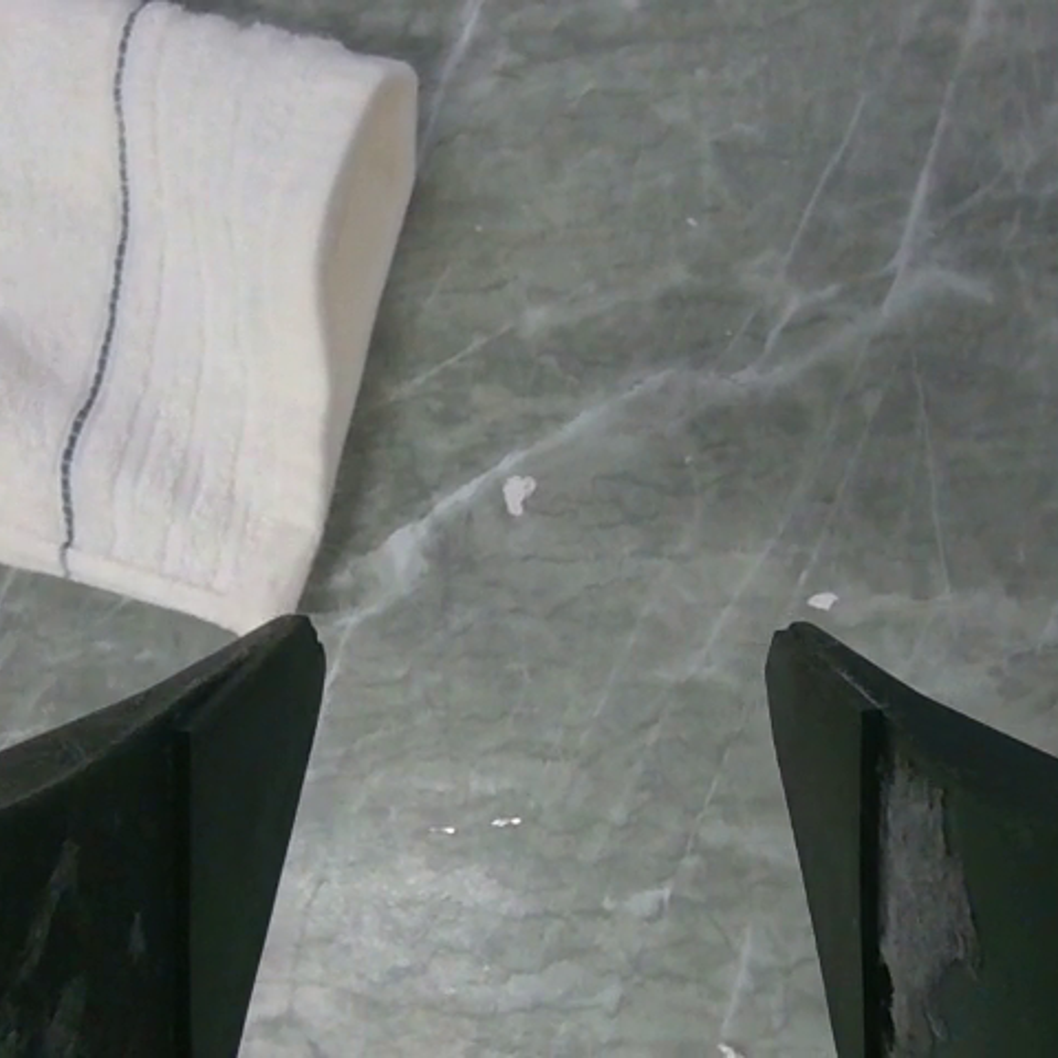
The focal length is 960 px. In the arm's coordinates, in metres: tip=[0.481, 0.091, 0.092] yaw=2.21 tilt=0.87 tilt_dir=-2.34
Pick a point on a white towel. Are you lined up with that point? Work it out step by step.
White towel: at (14, 219)
Where the gripper would land if it went straight down: (620, 597)
Error right in the image ≈ -0.164 m
Error up in the image ≈ 0.099 m
Image right, in the arm's axes = (cos(yaw), sin(yaw)) = (cos(2.21), sin(2.21)) = (-0.597, 0.803)
Image up, in the arm's axes = (-sin(yaw), cos(yaw)) = (-0.803, -0.597)
Move = error right * image right + error up * image up = -0.164 * (-0.597, 0.803) + 0.099 * (-0.803, -0.597) = (0.018, -0.191) m
New position = tip + move = (0.481, 0.091) + (0.018, -0.191) = (0.499, -0.100) m
Distance to move = sqrt(0.018^2 + (-0.191)^2) = 0.192 m
Lined up (within 0.02 m)? 0.192 >= 0.02, so no
